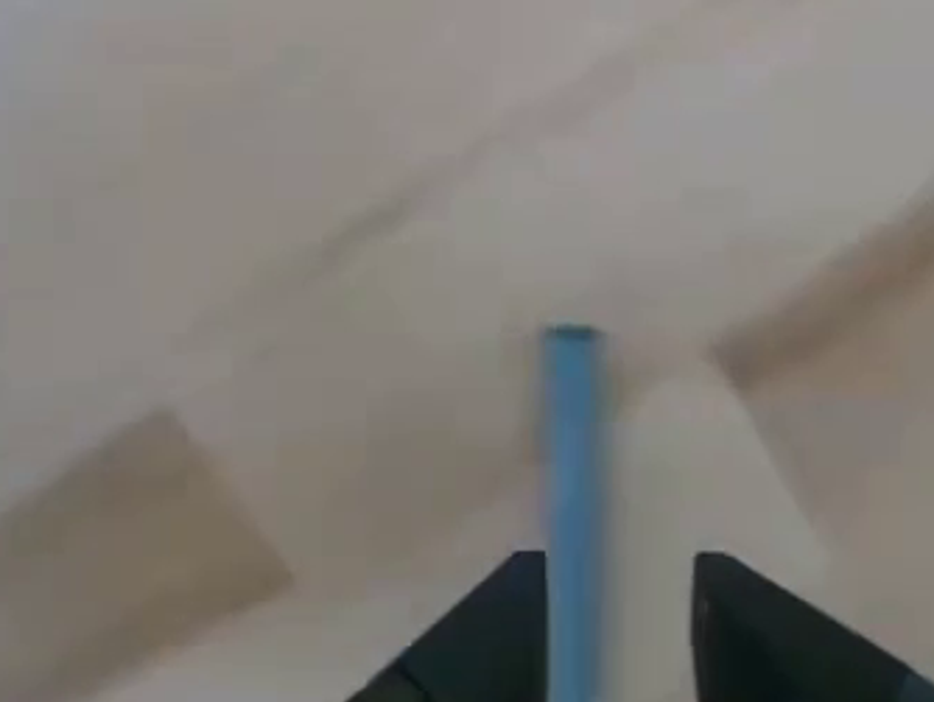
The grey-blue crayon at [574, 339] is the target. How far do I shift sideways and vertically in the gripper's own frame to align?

0.7 cm to the left, 2.3 cm up

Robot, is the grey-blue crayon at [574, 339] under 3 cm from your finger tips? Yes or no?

no

